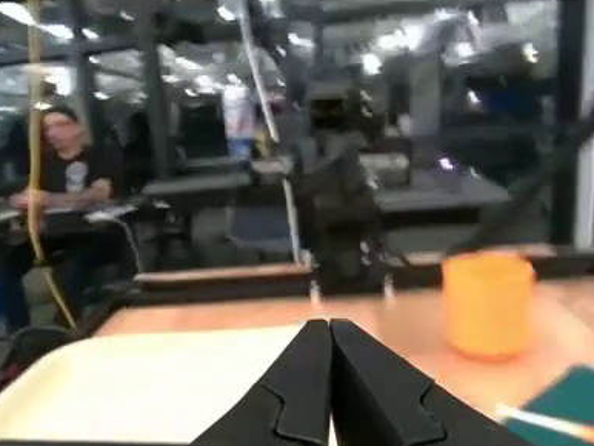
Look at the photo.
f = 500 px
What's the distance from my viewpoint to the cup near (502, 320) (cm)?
I'd say 48.4 cm.
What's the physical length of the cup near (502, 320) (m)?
Estimated 0.117 m.
